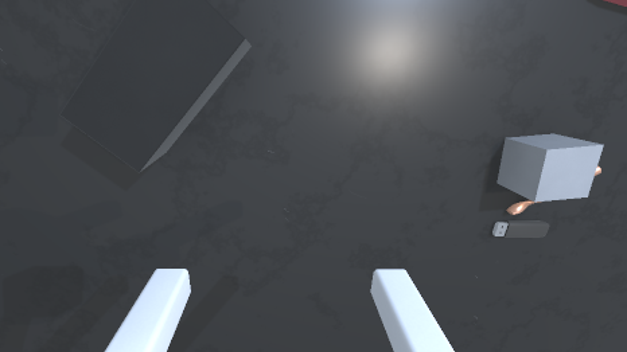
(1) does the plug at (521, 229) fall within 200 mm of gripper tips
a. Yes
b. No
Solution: b. No
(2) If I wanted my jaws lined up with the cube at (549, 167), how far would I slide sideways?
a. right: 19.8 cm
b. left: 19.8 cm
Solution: a. right: 19.8 cm
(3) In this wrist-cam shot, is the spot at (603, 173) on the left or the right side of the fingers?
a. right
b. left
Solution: a. right
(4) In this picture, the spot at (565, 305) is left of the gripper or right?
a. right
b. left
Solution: a. right
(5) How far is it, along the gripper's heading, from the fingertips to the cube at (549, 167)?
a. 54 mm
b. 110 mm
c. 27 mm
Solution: b. 110 mm
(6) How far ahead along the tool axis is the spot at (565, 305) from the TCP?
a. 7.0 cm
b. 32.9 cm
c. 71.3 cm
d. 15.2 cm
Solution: d. 15.2 cm
